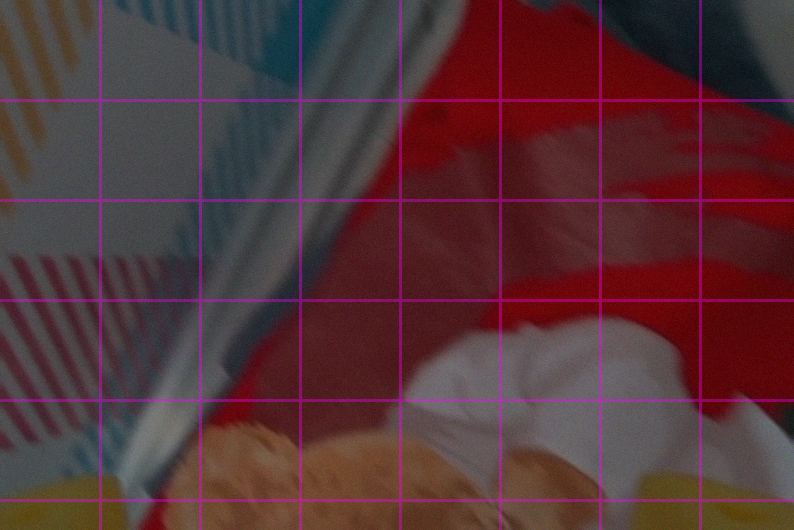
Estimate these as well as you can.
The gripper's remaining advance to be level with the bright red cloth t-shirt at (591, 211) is 10 cm.
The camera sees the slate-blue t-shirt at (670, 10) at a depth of 22 cm.
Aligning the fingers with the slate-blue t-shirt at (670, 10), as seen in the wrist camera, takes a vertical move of 4 cm up.
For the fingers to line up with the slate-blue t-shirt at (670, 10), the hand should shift 9 cm to the right.
